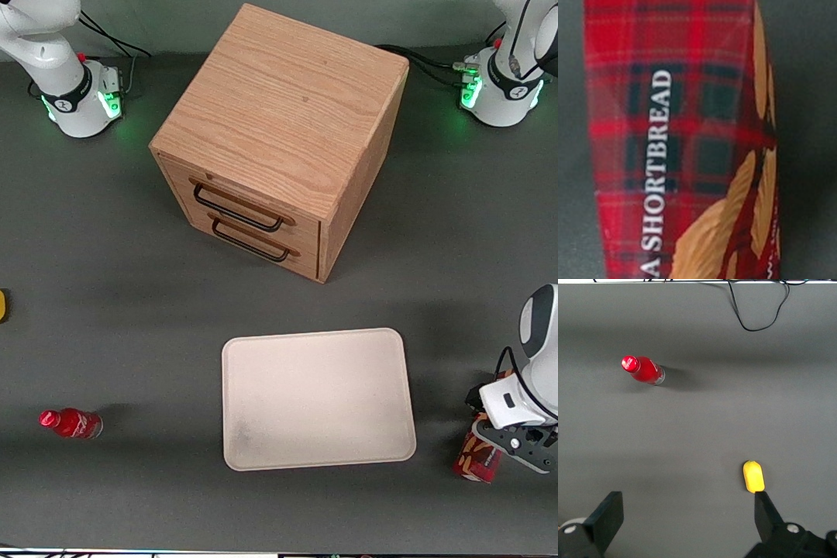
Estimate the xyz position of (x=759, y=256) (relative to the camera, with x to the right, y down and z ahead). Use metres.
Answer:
(0.022, 0.040, 0.182)

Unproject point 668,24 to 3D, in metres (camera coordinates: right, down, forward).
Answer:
(-0.006, -0.026, 0.125)

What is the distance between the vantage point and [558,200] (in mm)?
234

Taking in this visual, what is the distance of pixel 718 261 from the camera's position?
127 mm

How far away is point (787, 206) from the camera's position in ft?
0.719

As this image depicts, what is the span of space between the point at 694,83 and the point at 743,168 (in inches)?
1.04

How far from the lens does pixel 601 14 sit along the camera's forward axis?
0.128 meters

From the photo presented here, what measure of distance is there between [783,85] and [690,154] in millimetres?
114

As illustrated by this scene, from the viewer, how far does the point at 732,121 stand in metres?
0.123

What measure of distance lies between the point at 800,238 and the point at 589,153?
0.316ft

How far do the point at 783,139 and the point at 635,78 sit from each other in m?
0.112

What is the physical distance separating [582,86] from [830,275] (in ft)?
0.432

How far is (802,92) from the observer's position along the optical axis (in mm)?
222

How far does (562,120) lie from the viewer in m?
0.237

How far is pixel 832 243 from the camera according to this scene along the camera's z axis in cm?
21.5

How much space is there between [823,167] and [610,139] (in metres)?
0.121

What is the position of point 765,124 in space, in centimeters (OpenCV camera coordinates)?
(2.1, -0.4, 16.4)

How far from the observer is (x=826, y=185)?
21.7 centimetres
